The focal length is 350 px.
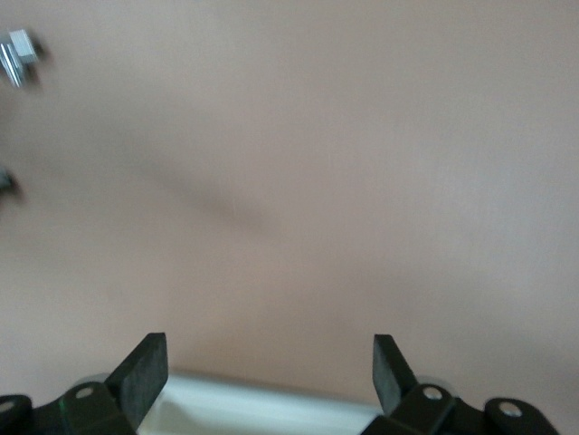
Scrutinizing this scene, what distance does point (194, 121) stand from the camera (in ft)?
1.166

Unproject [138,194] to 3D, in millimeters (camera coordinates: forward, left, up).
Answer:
(373, 164, 29)

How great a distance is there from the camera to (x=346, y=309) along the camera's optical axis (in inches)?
15.33

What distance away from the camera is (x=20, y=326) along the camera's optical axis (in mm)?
412

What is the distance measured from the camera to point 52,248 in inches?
15.37

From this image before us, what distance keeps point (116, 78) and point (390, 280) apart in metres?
0.353

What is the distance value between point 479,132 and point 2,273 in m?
0.541

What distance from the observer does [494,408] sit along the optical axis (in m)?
0.096

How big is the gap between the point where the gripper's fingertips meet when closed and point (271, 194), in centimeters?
22.2

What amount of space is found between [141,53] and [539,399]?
57.5cm

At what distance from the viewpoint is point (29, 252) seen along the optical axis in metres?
0.392

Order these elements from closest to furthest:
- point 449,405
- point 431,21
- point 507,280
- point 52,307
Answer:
point 449,405
point 431,21
point 507,280
point 52,307

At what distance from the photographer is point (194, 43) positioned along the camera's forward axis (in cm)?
34.0

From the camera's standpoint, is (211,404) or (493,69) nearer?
(493,69)

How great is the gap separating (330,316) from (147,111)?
0.960 feet

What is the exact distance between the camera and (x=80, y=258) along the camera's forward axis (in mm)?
391

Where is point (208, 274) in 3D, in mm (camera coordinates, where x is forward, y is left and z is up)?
(388, 93, -58)

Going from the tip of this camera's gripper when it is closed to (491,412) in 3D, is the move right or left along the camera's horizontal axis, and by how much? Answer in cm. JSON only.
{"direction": "right", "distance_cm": 6.5}

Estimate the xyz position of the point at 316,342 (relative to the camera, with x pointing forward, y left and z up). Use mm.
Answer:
(399, -27, -137)

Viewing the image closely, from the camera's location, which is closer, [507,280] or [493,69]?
[493,69]

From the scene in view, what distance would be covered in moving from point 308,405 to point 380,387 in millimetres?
299

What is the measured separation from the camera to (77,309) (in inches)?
15.91

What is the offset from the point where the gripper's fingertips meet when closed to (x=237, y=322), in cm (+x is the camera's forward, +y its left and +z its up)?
(23.4, 5.2, -5.2)

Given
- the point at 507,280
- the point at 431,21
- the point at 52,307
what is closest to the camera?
the point at 431,21

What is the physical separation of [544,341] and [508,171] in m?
0.197

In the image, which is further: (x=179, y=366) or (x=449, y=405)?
(x=179, y=366)

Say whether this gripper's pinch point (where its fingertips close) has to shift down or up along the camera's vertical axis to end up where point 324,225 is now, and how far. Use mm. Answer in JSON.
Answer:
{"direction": "up", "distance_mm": 58}
